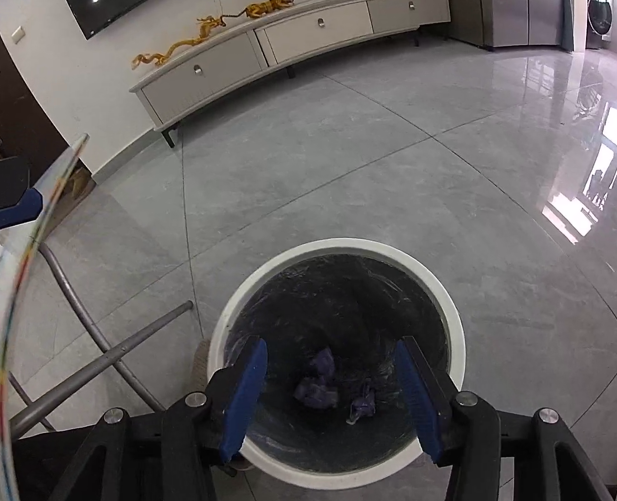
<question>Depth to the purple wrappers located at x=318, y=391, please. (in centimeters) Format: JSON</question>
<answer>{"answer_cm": 37.3}</answer>
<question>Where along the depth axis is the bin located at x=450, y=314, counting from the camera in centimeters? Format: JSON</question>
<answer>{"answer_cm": 24.4}</answer>
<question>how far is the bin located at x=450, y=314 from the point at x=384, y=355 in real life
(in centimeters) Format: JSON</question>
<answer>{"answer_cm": 18.3}</answer>
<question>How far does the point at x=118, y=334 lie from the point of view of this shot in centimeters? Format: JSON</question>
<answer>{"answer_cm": 71.1}</answer>
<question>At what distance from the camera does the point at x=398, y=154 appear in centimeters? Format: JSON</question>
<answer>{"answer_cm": 79.5}</answer>
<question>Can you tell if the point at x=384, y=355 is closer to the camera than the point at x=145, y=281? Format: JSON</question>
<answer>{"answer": true}</answer>
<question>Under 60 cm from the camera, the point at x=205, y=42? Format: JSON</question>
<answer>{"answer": false}</answer>
